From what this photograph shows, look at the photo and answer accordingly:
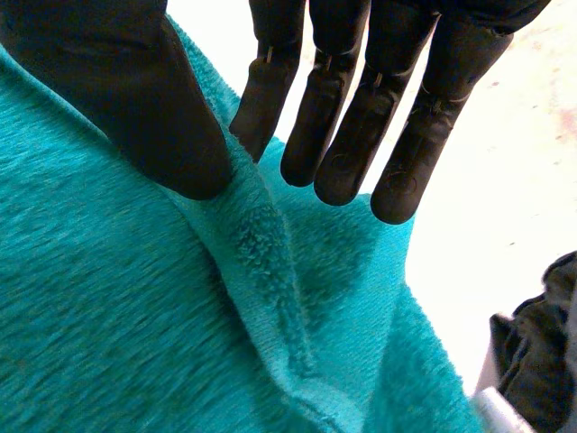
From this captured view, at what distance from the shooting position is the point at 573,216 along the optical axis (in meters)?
0.41

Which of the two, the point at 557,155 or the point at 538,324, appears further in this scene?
the point at 557,155

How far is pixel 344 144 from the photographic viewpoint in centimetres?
12.4

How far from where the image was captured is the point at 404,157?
11.6 cm

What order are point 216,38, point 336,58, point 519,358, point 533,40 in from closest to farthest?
1. point 336,58
2. point 519,358
3. point 216,38
4. point 533,40

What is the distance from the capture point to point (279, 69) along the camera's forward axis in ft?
0.44

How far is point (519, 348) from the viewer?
0.653ft

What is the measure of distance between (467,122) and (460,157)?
46mm

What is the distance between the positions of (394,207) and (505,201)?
415 mm

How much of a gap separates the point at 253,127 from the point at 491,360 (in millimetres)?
201

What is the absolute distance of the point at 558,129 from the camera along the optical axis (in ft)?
1.34

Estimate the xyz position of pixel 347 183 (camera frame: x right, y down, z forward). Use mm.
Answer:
(22, -10, 124)

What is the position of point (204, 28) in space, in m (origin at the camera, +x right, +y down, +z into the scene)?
(-0.078, -0.177, 0.338)

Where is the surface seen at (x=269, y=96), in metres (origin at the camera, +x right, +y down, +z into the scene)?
(-0.006, -0.044, 0.134)

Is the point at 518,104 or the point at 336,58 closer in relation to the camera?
the point at 336,58

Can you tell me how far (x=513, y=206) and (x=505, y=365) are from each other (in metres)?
0.30

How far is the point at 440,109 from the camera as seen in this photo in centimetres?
11.5

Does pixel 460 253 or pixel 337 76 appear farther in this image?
pixel 460 253

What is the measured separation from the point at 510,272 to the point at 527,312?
0.22 metres

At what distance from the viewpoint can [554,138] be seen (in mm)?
412

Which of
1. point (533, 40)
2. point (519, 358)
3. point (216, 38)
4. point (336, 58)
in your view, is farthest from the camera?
point (533, 40)

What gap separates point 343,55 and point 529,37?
412 mm

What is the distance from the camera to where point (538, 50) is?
408mm
